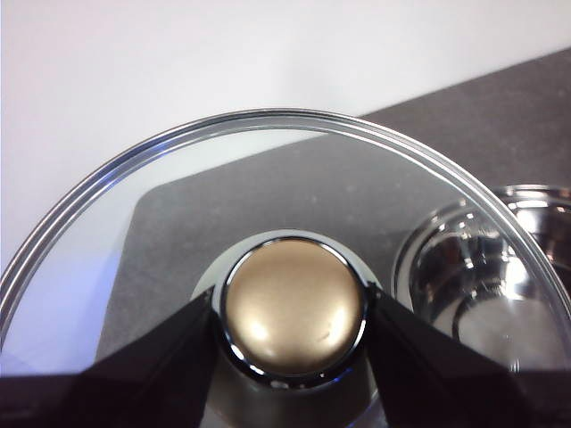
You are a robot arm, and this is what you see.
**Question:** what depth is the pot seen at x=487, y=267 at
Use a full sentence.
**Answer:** The pot seen at x=487, y=267 has a depth from the camera of 40.1 centimetres.

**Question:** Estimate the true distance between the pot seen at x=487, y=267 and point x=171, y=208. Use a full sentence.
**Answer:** Measured in 3D, the distance from the pot seen at x=487, y=267 to point x=171, y=208 is 58.0 centimetres.

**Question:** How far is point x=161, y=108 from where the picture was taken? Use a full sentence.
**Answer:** Point x=161, y=108 is at a depth of 73.4 centimetres.

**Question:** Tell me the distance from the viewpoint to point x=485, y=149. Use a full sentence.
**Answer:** The camera is separated from point x=485, y=149 by 66.1 centimetres.

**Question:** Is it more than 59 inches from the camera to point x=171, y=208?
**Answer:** No.

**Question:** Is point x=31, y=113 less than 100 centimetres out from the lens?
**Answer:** Yes.

